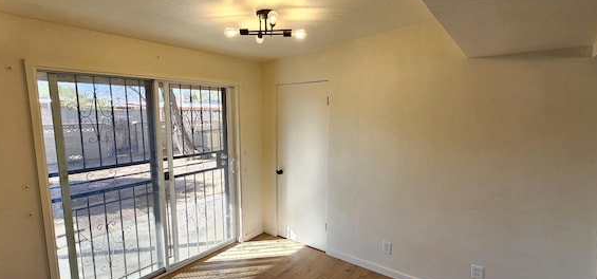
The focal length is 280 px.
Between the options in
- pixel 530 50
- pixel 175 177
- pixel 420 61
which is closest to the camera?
pixel 530 50

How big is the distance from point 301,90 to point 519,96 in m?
1.94

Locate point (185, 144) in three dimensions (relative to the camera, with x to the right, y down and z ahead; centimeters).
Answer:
(-117, 5, 286)

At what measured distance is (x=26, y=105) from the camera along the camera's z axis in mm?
1838

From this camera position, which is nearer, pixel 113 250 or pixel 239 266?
pixel 113 250

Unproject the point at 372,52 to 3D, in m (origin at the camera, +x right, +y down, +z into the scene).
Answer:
(0.67, -0.79, 2.59)

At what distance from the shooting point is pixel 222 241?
334 centimetres

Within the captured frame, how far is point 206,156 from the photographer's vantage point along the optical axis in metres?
3.09

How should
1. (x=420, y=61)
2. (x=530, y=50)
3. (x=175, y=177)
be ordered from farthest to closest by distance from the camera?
1. (x=175, y=177)
2. (x=420, y=61)
3. (x=530, y=50)

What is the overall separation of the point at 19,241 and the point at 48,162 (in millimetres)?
557

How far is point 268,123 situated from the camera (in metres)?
3.55

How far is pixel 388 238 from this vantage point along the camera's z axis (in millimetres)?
2652

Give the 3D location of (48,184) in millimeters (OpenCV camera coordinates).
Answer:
(-1781, 320, 1933)

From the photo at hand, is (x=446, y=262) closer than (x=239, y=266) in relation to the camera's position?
Yes

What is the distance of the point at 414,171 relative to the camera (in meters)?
2.44

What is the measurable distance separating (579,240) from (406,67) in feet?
5.49

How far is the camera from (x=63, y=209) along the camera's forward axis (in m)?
2.09

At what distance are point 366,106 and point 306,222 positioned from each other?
5.15 feet

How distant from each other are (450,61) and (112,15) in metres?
2.44

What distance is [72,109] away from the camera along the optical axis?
6.91ft

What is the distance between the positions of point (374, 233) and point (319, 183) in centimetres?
79

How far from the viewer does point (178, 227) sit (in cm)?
288

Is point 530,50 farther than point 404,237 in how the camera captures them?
No
